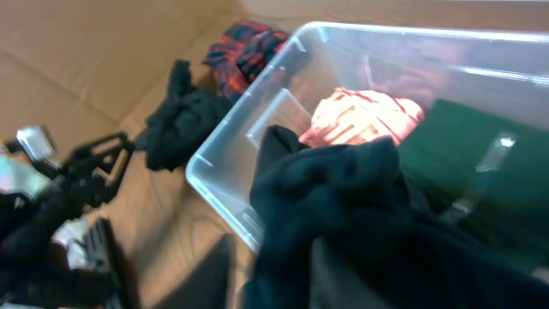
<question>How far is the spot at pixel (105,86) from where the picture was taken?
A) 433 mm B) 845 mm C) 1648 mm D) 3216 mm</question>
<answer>B</answer>
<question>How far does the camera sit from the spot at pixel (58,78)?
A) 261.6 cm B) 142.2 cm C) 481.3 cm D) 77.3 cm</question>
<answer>D</answer>
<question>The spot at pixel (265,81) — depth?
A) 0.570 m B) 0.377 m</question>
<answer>B</answer>
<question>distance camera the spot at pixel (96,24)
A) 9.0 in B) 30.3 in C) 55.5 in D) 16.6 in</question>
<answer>B</answer>
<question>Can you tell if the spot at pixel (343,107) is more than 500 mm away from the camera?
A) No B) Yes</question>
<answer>A</answer>
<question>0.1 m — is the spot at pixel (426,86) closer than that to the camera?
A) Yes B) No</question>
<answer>B</answer>
